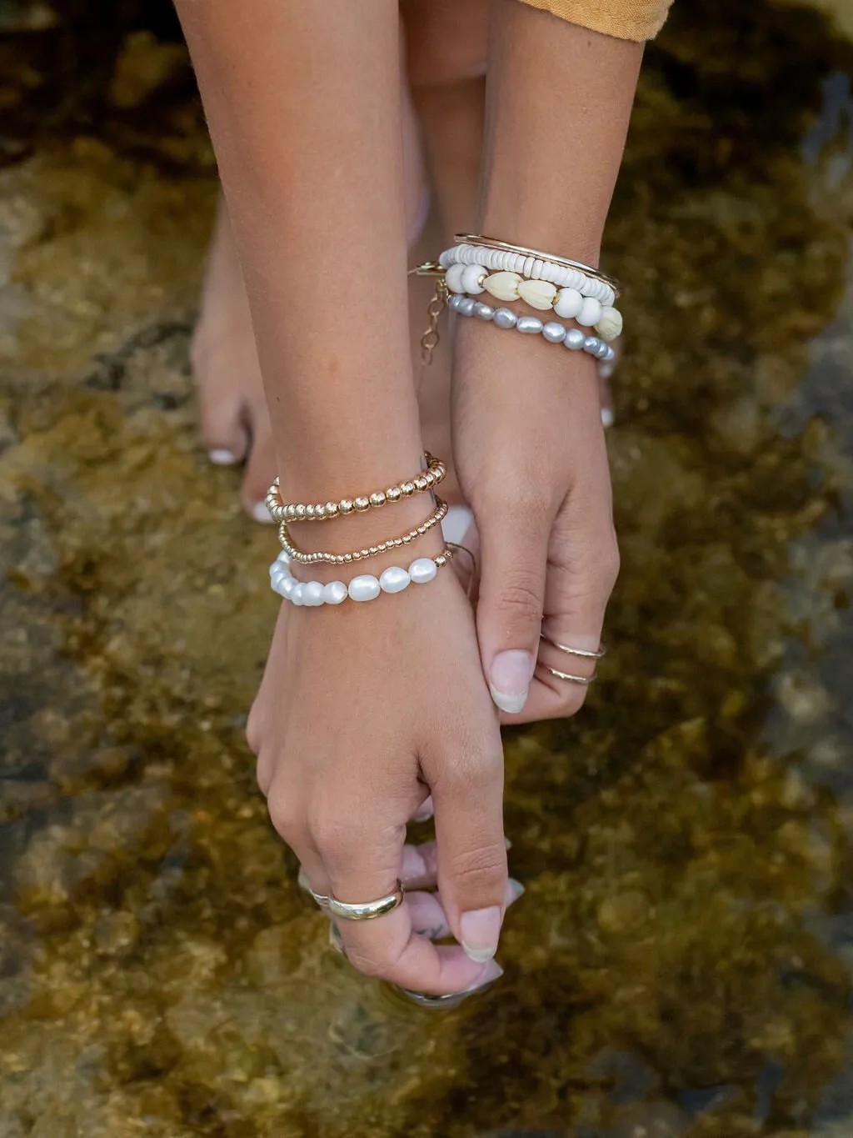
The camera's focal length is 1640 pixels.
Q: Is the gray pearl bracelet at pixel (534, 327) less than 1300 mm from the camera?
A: yes
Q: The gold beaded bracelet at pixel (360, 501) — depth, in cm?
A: 52.5 cm
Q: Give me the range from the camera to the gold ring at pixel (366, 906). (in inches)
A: 21.3 in
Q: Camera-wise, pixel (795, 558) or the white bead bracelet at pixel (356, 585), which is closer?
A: the white bead bracelet at pixel (356, 585)
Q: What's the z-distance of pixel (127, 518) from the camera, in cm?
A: 69.2 cm
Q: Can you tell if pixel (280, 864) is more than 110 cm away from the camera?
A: no
